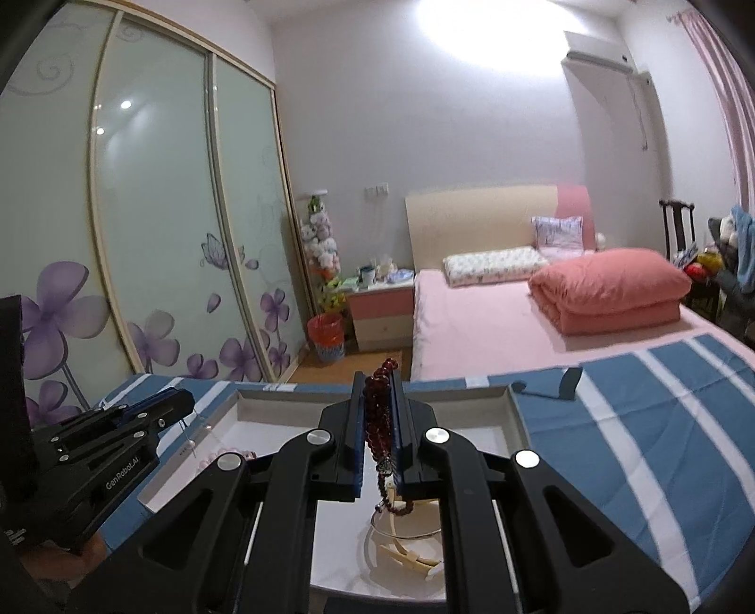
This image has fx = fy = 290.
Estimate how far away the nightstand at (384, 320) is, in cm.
203.0
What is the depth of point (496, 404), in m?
0.26
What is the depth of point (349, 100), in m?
1.82
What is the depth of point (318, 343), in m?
1.96
